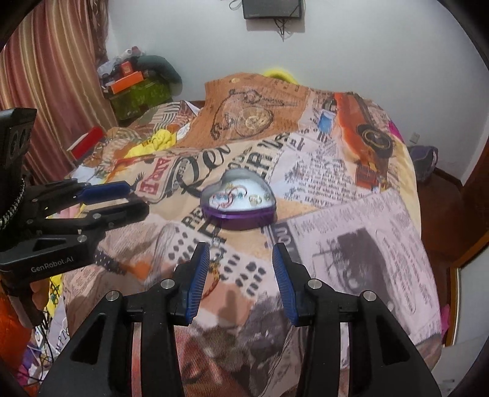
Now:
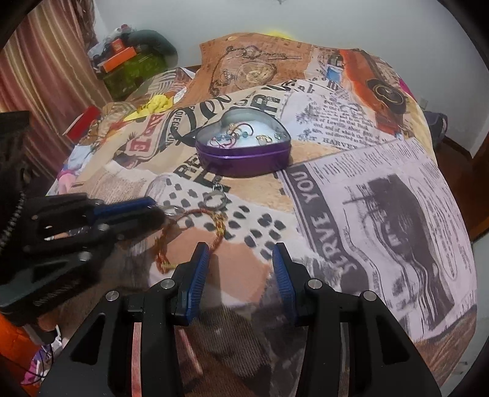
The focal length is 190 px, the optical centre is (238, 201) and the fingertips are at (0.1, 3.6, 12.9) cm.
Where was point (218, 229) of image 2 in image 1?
[214, 275]
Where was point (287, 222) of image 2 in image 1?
[267, 269]
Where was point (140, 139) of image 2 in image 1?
[148, 181]
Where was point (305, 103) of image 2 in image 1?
[294, 161]
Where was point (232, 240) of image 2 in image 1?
[226, 281]
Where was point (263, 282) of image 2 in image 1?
[248, 311]
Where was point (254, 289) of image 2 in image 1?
[241, 315]
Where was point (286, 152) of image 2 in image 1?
[271, 213]
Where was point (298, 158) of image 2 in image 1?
[282, 216]
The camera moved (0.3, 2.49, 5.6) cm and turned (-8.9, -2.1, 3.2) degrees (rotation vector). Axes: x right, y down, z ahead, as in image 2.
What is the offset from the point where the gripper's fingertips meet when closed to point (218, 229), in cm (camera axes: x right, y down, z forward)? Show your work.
Same point in image 1: (214, 275)
Lens distortion: too large to triangulate
Estimated depth ≈ 15.4 cm
Right of the camera = (x - centre x) × depth / focal length = (218 - 238) × 15.4 / 190 = -1.6 cm
Down from the camera = (y - centre y) × depth / focal length = (229 - 201) × 15.4 / 190 = 2.3 cm
Offset = (right, down, depth) - fingertips = (-1.6, 2.3, 15.4) - (0.1, 3.6, 12.9) = (-1.7, -1.3, 2.5) cm
Between the fingers? no
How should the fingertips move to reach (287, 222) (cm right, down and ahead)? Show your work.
Same point in image 1: (267, 269)
Lens distortion: too large to triangulate
Estimated depth ≈ 15.6 cm
Right of the camera = (x - centre x) × depth / focal length = (287 - 238) × 15.6 / 190 = 4.0 cm
Down from the camera = (y - centre y) × depth / focal length = (222 - 201) × 15.6 / 190 = 1.7 cm
Offset = (right, down, depth) - fingertips = (4.0, 1.7, 15.6) - (0.1, 3.6, 12.9) = (3.9, -1.9, 2.7) cm
Between the fingers? no
